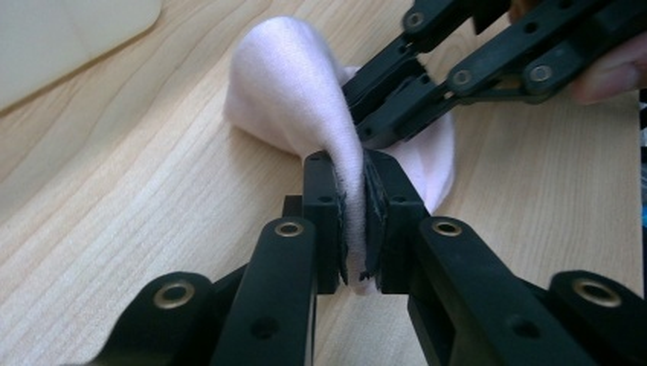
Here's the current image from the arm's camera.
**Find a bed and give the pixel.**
I don't see a bed.

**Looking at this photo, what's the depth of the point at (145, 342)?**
46 millimeters

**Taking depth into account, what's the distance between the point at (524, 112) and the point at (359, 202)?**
154 millimeters

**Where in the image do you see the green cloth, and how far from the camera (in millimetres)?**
I can't spot any green cloth.

